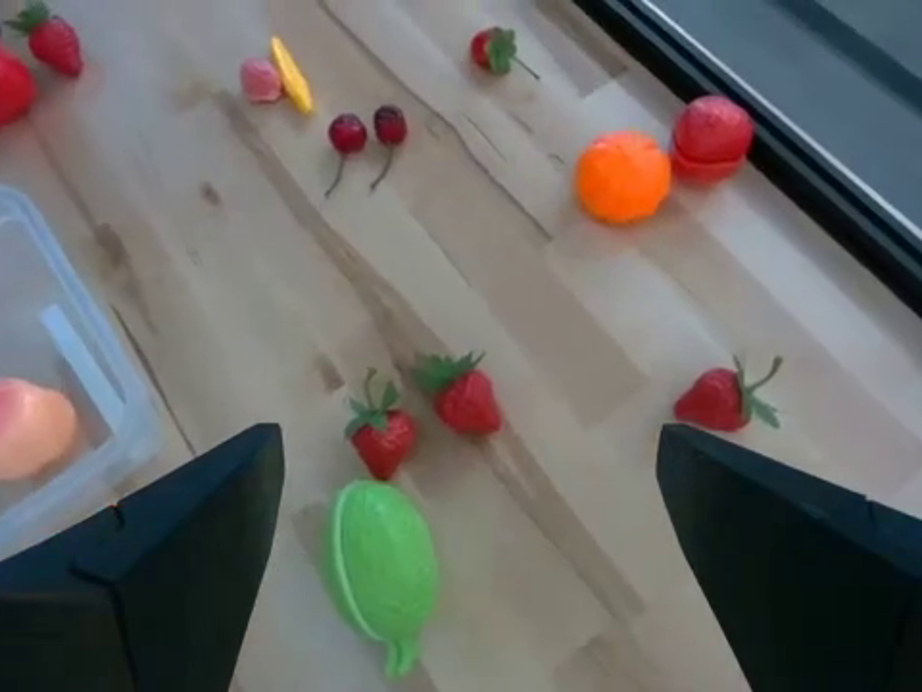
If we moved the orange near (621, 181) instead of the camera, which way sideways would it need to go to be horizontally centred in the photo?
left
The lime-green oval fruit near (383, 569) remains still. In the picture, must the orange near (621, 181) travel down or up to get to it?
down
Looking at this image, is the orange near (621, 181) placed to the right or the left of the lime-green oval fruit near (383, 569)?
right
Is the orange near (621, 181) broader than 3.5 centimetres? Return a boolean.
true
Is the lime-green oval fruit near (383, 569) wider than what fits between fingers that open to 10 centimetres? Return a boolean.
false
